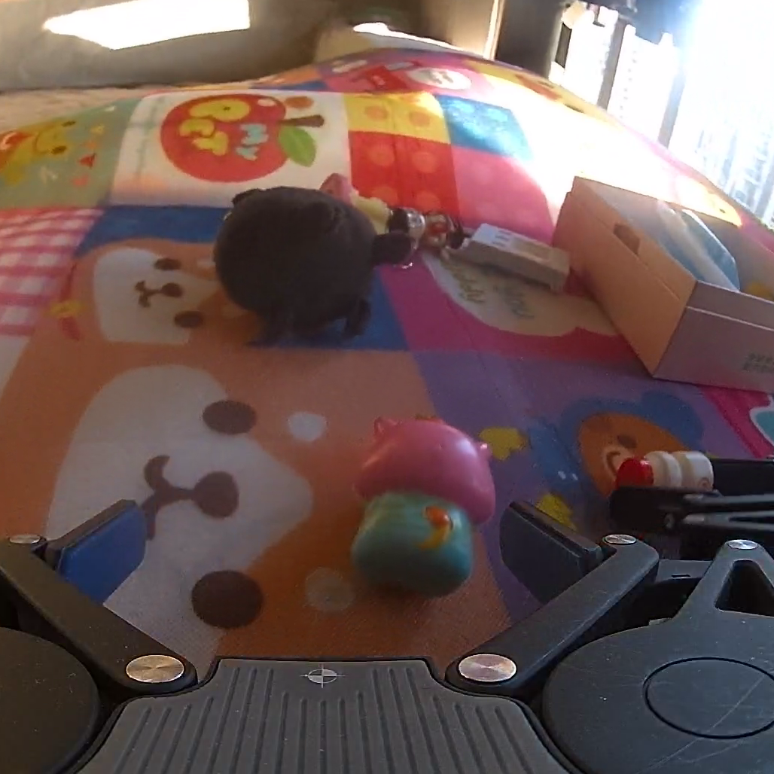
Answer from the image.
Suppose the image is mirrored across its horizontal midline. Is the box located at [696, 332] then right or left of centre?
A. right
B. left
A. right
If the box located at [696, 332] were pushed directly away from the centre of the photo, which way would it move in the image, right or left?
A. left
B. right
B. right
